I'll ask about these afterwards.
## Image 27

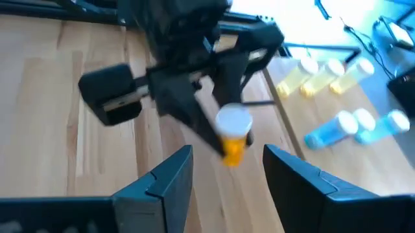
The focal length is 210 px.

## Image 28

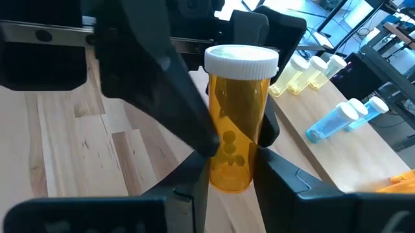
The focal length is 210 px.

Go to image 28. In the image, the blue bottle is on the right.
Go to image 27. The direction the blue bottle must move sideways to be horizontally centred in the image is left.
